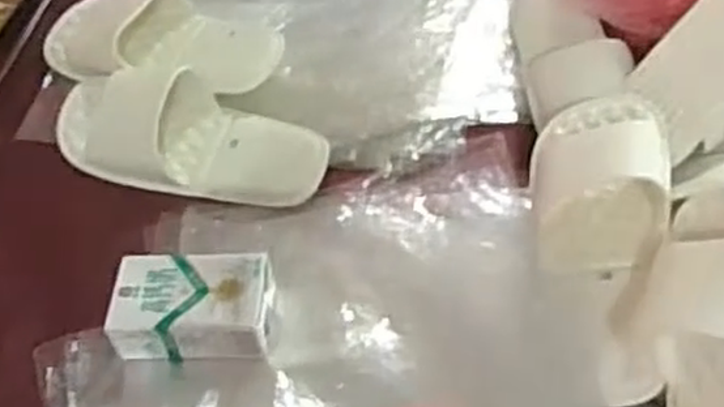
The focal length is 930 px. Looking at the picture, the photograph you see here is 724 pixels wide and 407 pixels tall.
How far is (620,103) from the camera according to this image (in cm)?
71.1

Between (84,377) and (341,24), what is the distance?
0.370m

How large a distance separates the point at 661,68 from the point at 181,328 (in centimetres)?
41.8

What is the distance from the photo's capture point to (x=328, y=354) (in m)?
0.642

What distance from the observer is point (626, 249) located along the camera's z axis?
650mm

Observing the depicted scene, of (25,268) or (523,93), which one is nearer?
(25,268)

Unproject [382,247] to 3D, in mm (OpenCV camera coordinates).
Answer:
(15, 32, 688)

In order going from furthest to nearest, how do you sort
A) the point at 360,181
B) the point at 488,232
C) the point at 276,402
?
1. the point at 360,181
2. the point at 488,232
3. the point at 276,402

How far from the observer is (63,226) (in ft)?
2.407

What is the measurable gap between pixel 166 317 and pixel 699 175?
396 millimetres

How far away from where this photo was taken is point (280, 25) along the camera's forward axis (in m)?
0.814

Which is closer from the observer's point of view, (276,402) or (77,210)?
(276,402)

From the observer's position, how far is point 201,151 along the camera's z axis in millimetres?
754

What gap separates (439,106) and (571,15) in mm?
171

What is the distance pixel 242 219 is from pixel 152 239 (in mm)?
70

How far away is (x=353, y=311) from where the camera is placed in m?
0.659

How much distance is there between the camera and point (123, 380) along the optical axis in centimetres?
64.3

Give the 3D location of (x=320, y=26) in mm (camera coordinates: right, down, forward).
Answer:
(-36, -154, 811)

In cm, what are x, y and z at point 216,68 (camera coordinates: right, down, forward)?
(-12.3, -11.4, 78.6)

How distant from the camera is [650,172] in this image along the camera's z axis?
66.6cm

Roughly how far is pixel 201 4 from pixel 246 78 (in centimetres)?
10.1

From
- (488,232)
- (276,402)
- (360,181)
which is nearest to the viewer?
(276,402)

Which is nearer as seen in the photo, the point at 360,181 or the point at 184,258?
the point at 184,258
